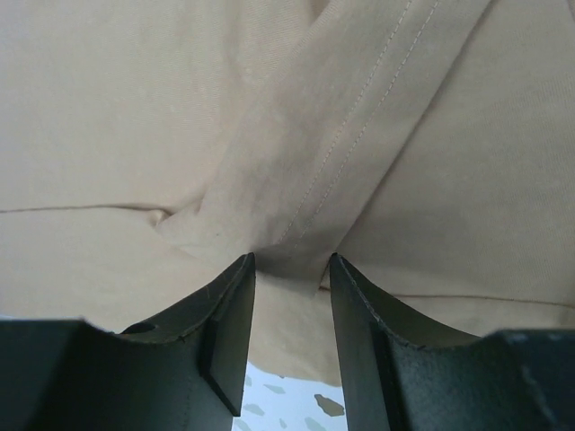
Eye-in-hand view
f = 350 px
### Left or right of the claw is the tan cloth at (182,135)?
I'm going with left.

